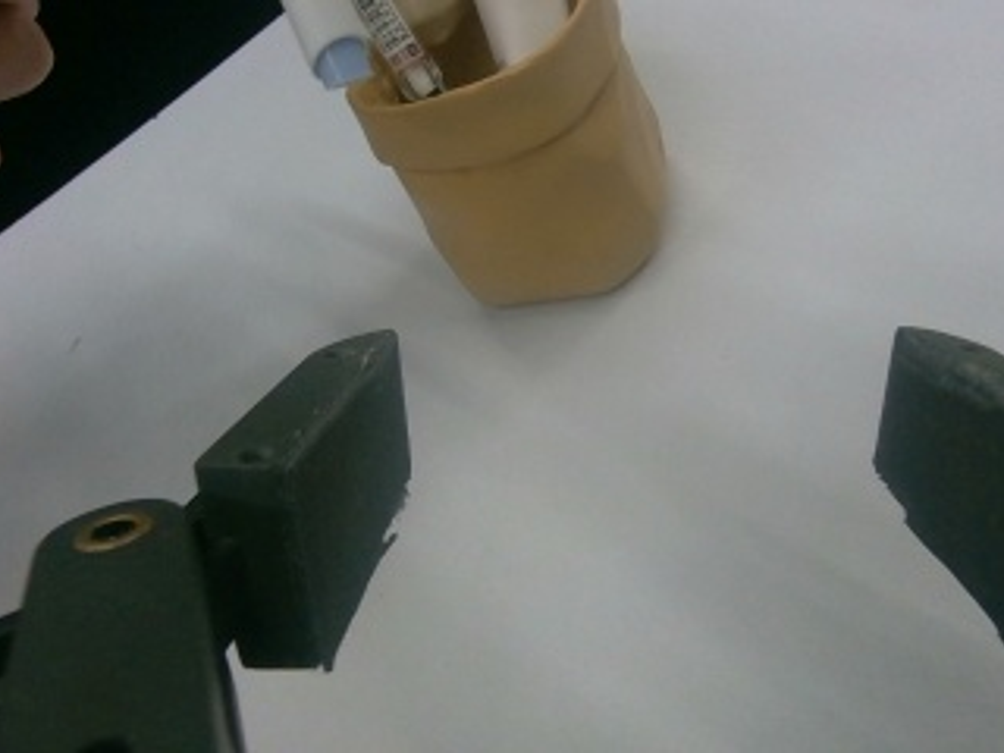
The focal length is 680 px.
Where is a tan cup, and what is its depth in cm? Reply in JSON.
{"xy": [525, 155], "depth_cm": 16.1}
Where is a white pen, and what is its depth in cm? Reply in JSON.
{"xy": [516, 32], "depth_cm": 17.1}
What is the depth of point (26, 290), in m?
0.326
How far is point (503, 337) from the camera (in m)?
0.210
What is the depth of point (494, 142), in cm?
15.7
